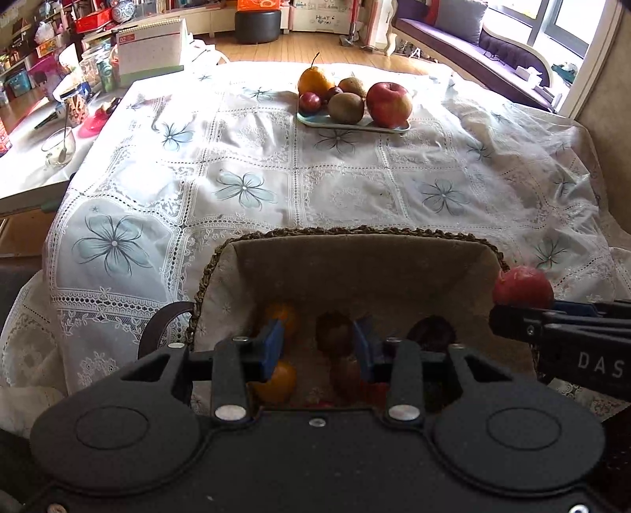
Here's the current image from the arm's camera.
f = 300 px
Who's closer to the camera, the red apple at (389, 103) or the black pouf at (256, 26)?
Answer: the red apple
The pale plate at (402, 127) from the dark red fruit at (334, 335), distance? Roughly is fine.
Answer: 368 mm
Distance between the black pouf at (256, 26) and the spot at (352, 440) please
Roughly is fine.
Answer: 2612 mm
What's the z-distance of the spot at (170, 87) from the camera? Roughly is fine.
Answer: 483 mm
